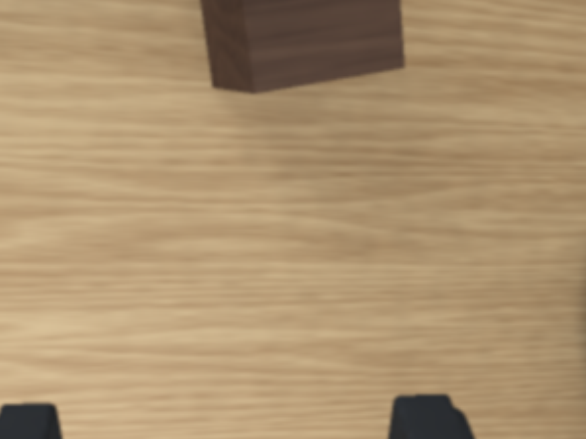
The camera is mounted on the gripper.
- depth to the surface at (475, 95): 26.6 cm
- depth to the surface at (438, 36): 25.6 cm
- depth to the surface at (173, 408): 24.9 cm
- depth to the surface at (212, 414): 25.5 cm
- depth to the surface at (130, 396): 24.3 cm
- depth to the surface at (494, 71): 26.7 cm
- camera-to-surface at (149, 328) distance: 24.0 cm
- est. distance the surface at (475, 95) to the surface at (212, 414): 14.6 cm
